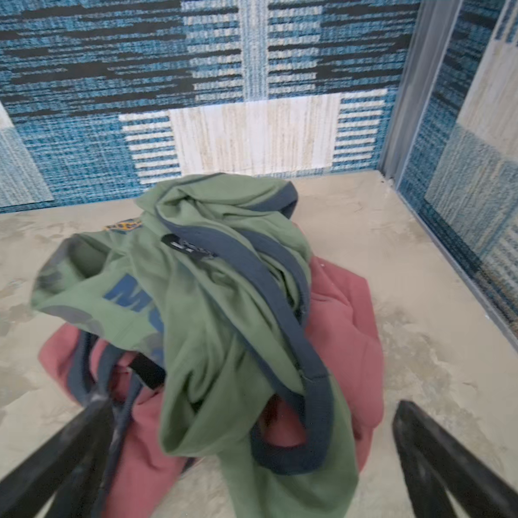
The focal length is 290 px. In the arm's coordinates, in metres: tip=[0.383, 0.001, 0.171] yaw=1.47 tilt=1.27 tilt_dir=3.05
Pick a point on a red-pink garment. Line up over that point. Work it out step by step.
Red-pink garment: pixel (342, 333)
Where the gripper would land: (260, 496)
Offset right in the image ≈ 0.070 m
Offset up in the image ≈ 0.095 m
Image right, in the arm's axes = (cos(yaw), sin(yaw)) = (cos(1.47), sin(1.47)) = (0.101, 0.995)
Image up, in the arm's axes = (-sin(yaw), cos(yaw)) = (-0.995, 0.101)
Move = offset right × image right + offset up × image up = 0.070 × (0.101, 0.995) + 0.095 × (-0.995, 0.101) = (-0.087, 0.079) m
New position = tip + move = (0.383, 0.001) + (-0.087, 0.079) = (0.296, 0.080) m
Length of the move = √((-0.087)² + 0.079²) = 0.118 m
Lined up before moving (within 0.02 m)? 0.118 ≥ 0.02, so no
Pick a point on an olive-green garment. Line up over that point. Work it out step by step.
Olive-green garment: pixel (115, 281)
Where the gripper would land: (260, 496)
Offset right in the image ≈ -0.097 m
Offset up in the image ≈ 0.106 m
Image right, in the arm's axes = (cos(yaw), sin(yaw)) = (cos(1.47), sin(1.47)) = (0.101, 0.995)
Image up, in the arm's axes = (-sin(yaw), cos(yaw)) = (-0.995, 0.101)
Move = offset right × image right + offset up × image up = -0.097 × (0.101, 0.995) + 0.106 × (-0.995, 0.101) = (-0.115, -0.086) m
New position = tip + move = (0.383, 0.001) + (-0.115, -0.086) = (0.268, -0.085) m
Length of the move = √((-0.115)² + (-0.086)²) = 0.144 m
Lined up before moving (within 0.02 m)? 0.144 ≥ 0.02, so no
